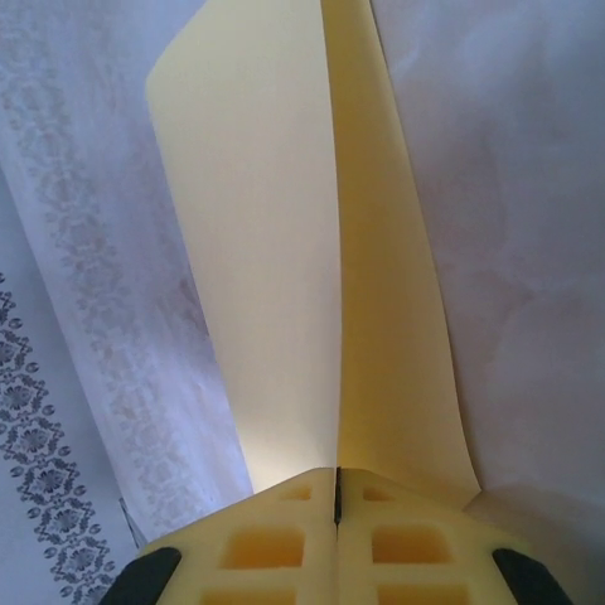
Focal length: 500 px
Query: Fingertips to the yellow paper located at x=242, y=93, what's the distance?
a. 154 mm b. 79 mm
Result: b.
